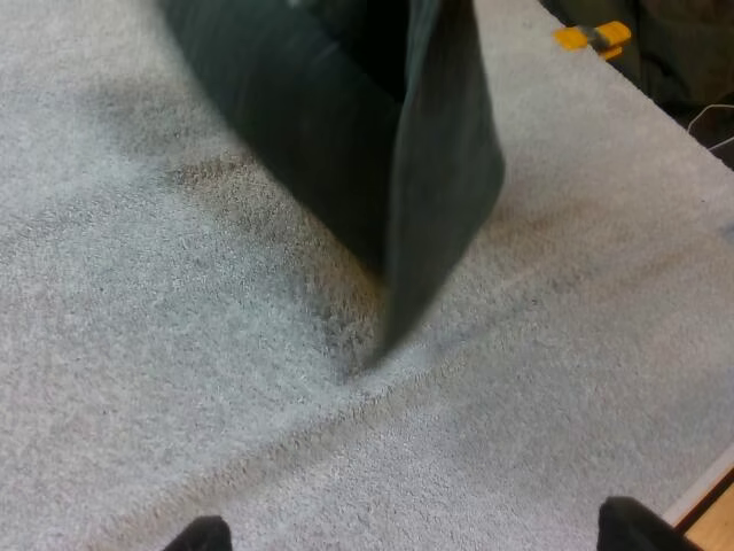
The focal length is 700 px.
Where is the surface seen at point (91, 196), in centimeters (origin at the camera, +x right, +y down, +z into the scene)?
(-15.3, -4.7, 37.2)

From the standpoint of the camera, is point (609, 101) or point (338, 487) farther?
point (609, 101)

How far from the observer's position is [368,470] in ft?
1.116

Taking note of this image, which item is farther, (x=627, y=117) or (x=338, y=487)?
(x=627, y=117)

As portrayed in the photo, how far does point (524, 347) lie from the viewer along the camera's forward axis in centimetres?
41.2

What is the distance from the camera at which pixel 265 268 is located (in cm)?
38.3

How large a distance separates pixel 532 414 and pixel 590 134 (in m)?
0.258

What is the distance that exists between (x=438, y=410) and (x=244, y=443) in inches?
4.08

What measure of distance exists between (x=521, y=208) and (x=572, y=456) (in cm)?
17.4

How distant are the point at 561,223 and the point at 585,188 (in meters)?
0.046

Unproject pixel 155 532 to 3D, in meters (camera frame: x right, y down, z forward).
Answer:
(-0.094, 0.103, 0.296)

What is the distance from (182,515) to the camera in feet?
0.993

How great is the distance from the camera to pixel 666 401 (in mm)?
422

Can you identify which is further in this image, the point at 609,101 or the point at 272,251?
the point at 609,101

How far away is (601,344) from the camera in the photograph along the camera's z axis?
43.1 cm

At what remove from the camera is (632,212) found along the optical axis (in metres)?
0.510

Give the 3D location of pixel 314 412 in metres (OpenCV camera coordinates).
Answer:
(-0.033, 0.063, 0.348)

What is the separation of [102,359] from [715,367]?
1.199 feet

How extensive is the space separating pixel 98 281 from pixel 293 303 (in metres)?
0.098

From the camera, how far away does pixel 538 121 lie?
21.00 inches

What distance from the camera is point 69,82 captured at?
409mm
